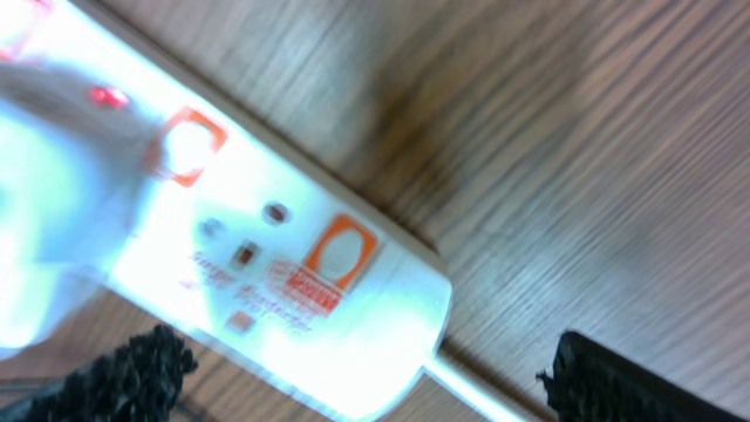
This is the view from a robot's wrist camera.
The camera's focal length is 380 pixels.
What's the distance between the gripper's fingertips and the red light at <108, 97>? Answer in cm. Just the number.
9.8
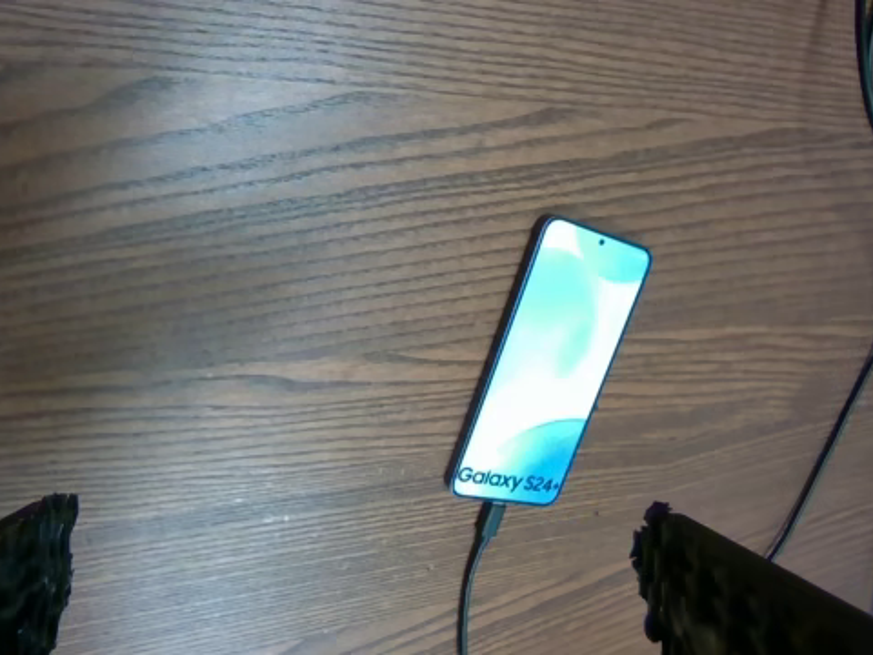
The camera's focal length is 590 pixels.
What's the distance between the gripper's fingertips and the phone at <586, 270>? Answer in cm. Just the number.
25.1
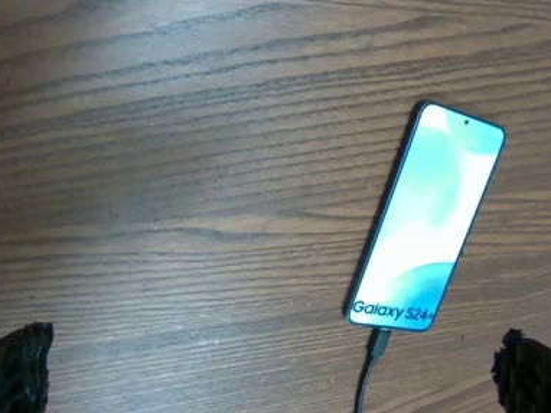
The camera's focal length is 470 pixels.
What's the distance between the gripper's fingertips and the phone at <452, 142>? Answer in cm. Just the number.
24.9
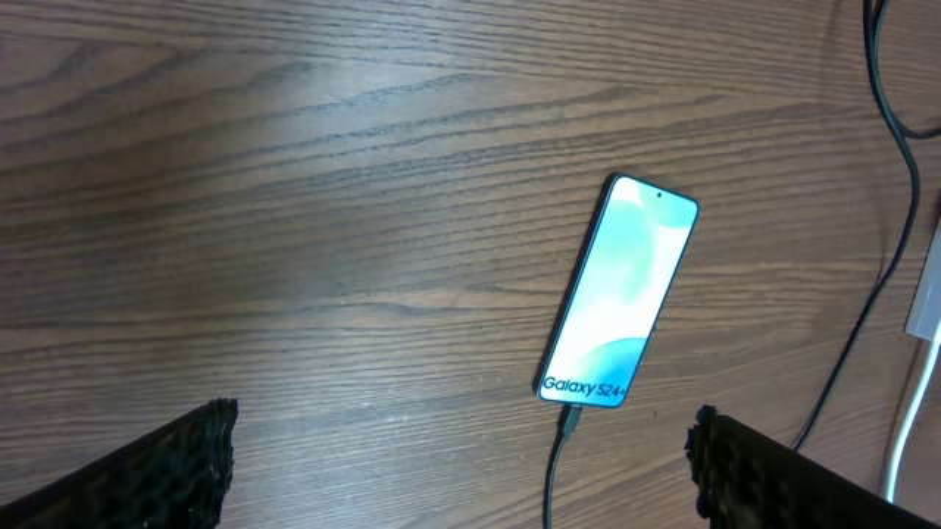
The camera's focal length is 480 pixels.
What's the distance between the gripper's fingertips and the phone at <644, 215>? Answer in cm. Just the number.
24.9
